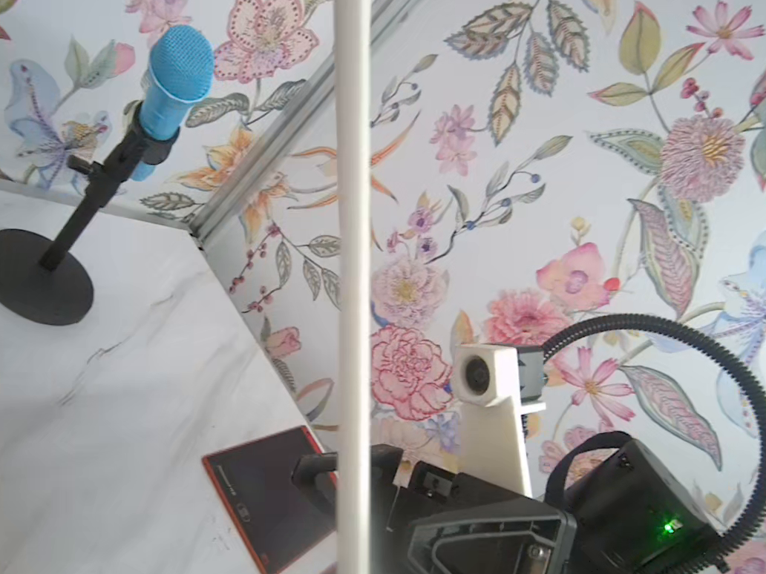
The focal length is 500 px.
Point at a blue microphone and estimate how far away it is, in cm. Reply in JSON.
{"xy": [179, 64], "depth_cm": 37.7}
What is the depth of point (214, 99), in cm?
71.0
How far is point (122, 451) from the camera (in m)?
0.481
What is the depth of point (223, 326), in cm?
74.7
